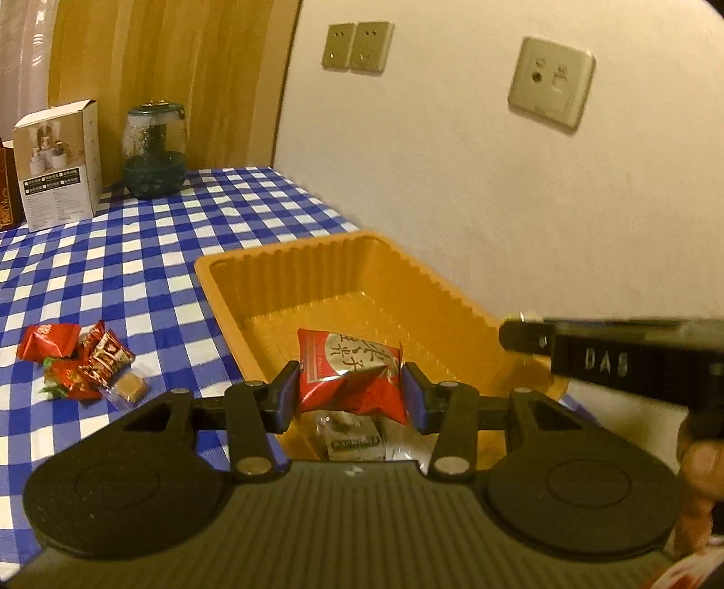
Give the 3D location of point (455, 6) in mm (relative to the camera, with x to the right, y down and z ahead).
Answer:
(132, -359, 307)

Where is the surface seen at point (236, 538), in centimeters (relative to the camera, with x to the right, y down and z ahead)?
(-1.8, 4.0, 4.0)

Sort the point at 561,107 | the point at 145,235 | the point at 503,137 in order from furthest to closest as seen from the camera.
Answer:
the point at 145,235
the point at 503,137
the point at 561,107

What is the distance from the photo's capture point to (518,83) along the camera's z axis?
28.3 cm

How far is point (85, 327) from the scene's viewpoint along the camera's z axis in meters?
0.264

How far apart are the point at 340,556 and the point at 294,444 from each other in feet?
0.436

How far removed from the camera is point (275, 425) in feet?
0.321

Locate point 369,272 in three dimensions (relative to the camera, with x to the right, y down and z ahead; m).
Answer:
(0.019, -0.017, 0.392)

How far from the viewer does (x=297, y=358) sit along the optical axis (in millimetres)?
300

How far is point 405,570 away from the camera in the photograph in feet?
0.117

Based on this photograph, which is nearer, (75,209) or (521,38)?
(521,38)

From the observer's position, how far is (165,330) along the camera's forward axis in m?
0.291

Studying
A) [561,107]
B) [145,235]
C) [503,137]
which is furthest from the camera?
[145,235]

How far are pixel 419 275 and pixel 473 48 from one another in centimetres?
28.6

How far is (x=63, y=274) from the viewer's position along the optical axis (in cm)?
31.4

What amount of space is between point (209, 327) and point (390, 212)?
1.005 feet

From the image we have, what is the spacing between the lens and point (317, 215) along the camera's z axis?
563 millimetres

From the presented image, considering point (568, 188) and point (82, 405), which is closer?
point (82, 405)

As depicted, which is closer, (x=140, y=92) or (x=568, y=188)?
(x=568, y=188)

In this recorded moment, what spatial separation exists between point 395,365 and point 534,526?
10.7 centimetres

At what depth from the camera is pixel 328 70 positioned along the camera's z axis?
0.529 m

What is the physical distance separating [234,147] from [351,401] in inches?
27.34

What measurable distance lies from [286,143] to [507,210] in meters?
0.526
